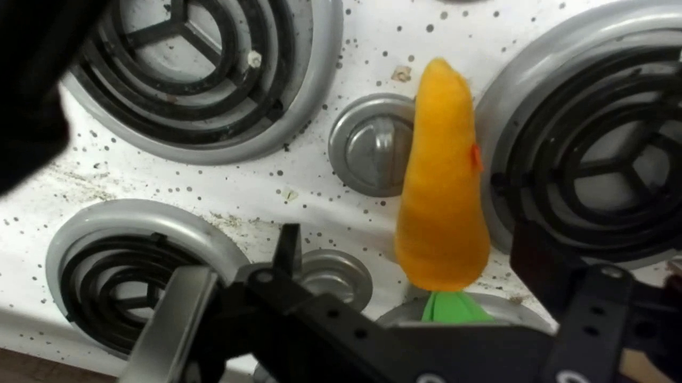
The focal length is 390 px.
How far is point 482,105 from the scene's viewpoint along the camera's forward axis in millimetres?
176

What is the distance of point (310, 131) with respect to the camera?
0.19 metres

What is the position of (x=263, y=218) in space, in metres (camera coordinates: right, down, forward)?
(-0.044, 0.015, 0.221)

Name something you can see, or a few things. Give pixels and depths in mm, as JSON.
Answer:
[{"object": "orange-yellow carrot", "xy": [443, 186], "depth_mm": 159}, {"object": "white stove", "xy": [256, 186], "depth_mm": 211}]

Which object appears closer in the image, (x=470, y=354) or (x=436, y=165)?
(x=470, y=354)

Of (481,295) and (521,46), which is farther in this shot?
(481,295)

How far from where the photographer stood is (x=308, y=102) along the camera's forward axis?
0.582ft

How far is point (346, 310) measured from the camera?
0.10 meters

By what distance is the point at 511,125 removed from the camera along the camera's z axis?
6.82 inches

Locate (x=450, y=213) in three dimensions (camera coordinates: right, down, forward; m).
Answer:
(0.046, 0.009, 0.163)

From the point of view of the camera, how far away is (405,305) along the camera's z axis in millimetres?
240

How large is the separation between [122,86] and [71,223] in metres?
0.10

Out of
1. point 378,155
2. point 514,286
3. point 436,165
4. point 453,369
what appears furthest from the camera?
point 514,286

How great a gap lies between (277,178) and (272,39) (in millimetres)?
71

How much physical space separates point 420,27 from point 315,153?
2.99 inches

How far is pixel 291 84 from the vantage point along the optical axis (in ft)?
0.58

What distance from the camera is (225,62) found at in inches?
6.55

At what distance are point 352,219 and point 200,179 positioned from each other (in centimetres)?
8.6
